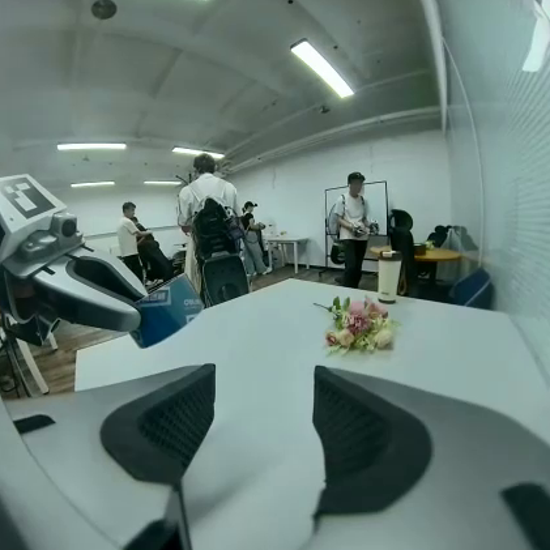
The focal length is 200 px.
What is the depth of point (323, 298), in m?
0.770
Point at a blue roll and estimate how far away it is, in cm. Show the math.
Location: (166, 310)
Edges: (150, 293), (176, 332)
Span in the image = sqrt((176 - 150)^2 + (332 - 293)^2) = 47 px
Physical span: about 4.3 cm
Depth = focal length * physical span / span in the image = 200 * 4.3 / 47 = 18.3 cm
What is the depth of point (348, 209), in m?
2.231
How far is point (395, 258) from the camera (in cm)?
60.1
